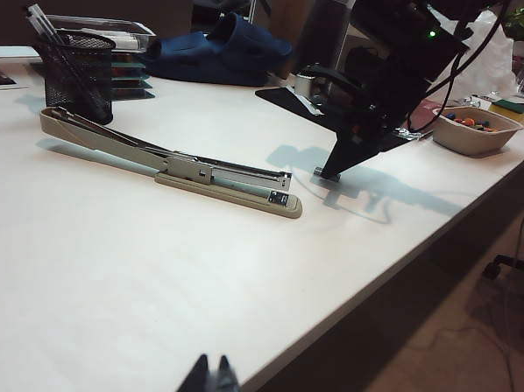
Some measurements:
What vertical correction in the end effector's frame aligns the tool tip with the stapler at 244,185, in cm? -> You'd move 10.5cm down.
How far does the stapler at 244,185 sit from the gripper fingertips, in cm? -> The fingertips are 34.2cm from the stapler at 244,185.
